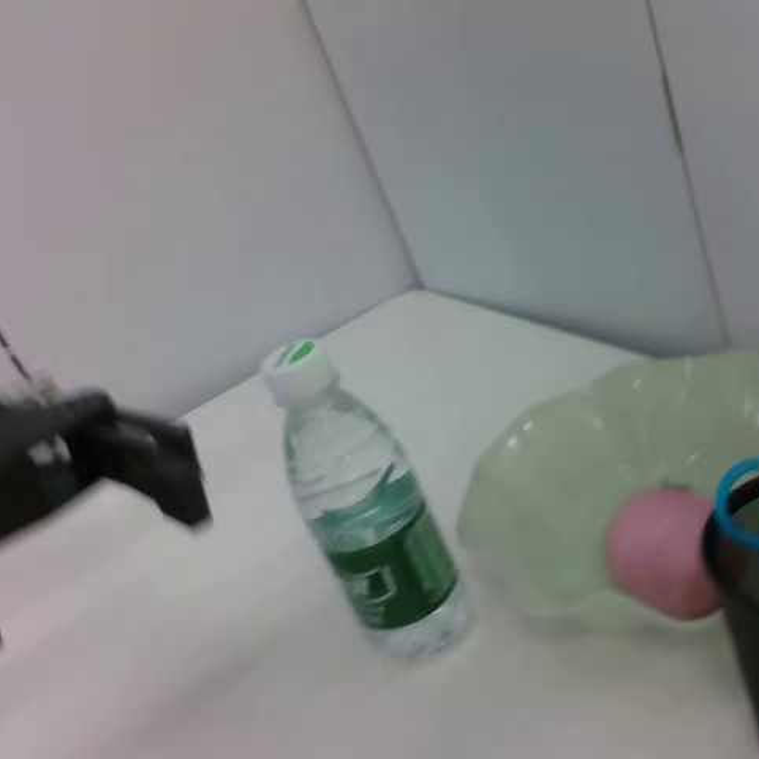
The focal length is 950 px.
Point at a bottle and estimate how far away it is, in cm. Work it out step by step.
Location: (370, 530)
Edges: (284, 346), (437, 652)
Apparent size = sqrt((437 - 284)^2 + (652 - 346)^2) = 342 px
Physical size: about 17.8 cm
Depth = focal length * physical size / apparent size = 950 * 17.8 / 342 = 49.4 cm
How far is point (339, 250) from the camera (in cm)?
93.3
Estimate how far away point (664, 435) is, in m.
0.571
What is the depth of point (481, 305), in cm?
89.8
